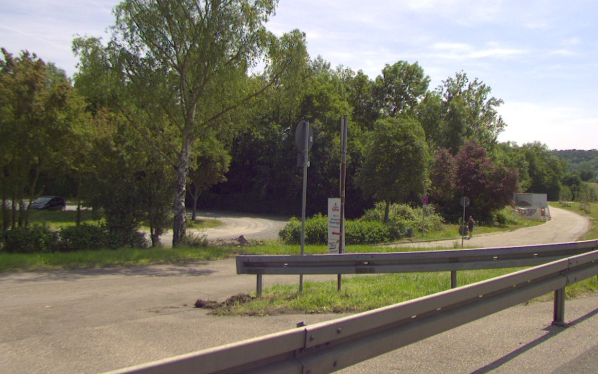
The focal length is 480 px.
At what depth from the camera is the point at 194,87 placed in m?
16.2

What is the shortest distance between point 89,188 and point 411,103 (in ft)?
156

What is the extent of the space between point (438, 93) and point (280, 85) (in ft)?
193

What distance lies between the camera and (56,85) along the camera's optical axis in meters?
22.6

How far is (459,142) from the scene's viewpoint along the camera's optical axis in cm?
5865

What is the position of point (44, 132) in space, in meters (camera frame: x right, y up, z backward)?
(-12.30, 2.55, -22.85)

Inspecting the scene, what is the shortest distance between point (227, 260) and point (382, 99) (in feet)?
178

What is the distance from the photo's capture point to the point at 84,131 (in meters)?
22.6

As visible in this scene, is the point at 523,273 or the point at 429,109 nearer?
the point at 523,273

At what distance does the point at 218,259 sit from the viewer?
1534 centimetres

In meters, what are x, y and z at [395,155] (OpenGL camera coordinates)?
(7.20, 2.27, -36.17)

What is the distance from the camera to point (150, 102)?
54.6ft

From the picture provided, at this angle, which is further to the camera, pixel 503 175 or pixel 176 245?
pixel 503 175

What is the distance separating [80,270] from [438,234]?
3129 cm

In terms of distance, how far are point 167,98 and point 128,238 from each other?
10.7 metres

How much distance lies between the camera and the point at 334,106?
5071cm

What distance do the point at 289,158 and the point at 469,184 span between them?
66.6ft

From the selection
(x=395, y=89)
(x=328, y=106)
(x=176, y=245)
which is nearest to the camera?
(x=176, y=245)

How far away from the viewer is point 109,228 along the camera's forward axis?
78.3 feet

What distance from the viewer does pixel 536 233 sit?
44019 millimetres

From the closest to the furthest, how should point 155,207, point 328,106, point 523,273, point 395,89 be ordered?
point 523,273 → point 155,207 → point 328,106 → point 395,89

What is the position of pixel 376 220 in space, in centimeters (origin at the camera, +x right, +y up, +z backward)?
(512, -216, -3249)

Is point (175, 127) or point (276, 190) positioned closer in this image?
point (175, 127)
